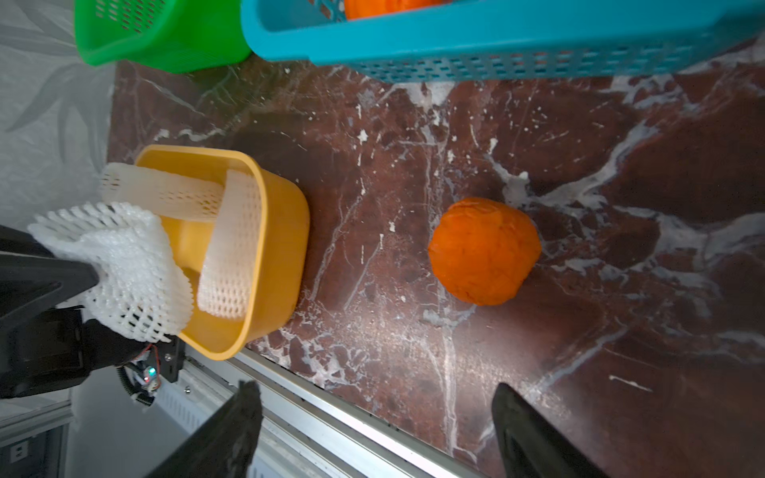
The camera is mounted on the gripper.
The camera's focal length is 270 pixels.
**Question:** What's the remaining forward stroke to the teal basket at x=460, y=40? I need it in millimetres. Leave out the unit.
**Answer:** 53

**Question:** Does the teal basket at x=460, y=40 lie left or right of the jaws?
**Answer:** right

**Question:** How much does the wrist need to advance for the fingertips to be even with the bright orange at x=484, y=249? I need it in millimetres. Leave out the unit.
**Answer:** 58

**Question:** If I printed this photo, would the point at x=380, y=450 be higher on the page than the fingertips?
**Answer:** No

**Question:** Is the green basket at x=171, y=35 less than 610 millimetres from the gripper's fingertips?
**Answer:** Yes

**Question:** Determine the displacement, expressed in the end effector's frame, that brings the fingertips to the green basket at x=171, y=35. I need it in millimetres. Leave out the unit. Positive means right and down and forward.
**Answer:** -184, -134, 229

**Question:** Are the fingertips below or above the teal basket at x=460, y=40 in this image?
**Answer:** Below

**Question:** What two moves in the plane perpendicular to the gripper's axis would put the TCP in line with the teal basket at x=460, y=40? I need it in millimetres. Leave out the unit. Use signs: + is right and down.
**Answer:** 30, -105

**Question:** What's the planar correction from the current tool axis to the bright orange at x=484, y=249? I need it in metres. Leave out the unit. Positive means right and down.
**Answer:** 0.055, -0.023

